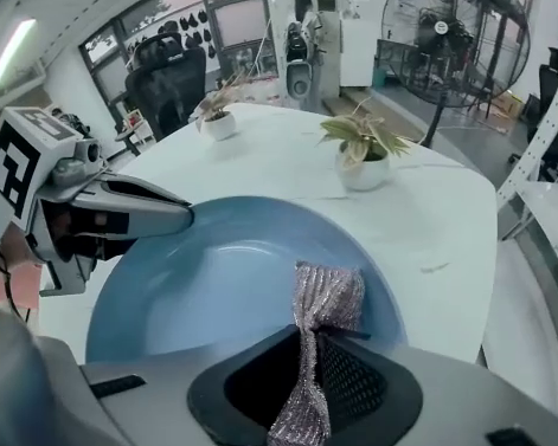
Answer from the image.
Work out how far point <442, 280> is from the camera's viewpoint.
About 0.11 m.
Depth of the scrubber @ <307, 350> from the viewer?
About 0.09 m.
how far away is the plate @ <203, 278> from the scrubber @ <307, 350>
About 0.11 m.
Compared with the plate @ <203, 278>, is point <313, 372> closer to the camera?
Yes.
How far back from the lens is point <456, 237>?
About 0.13 m.
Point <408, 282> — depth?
About 0.12 m.
